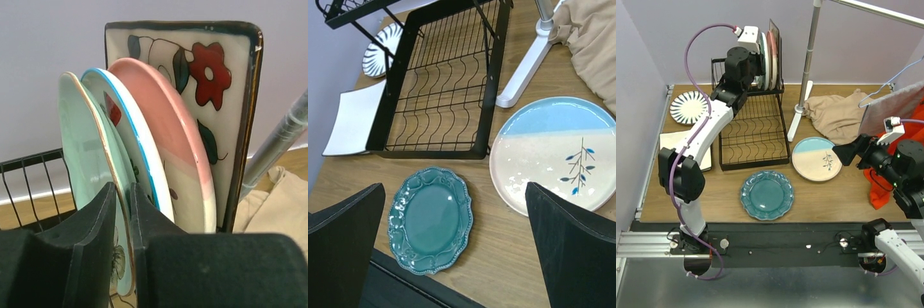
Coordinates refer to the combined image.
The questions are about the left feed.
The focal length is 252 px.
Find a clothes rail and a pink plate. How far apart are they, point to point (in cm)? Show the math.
Clothes rail: at (296, 122), depth ≈ 21.3 cm
Pink plate: at (171, 128), depth ≈ 15.4 cm
Gap across the image ≈ 11.7 cm
Depth gap = 21.3 − 15.4 = 5.9 cm
Straight-line distance = √(gap across the image² + depth gap²) = √(11.7² + 5.9²) = 13.1 cm
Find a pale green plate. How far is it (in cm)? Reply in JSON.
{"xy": [87, 148], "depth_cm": 23.7}
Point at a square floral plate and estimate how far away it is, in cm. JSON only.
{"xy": [209, 70], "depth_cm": 14.4}
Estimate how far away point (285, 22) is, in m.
0.385
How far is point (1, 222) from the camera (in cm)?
49.8
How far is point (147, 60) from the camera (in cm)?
20.8
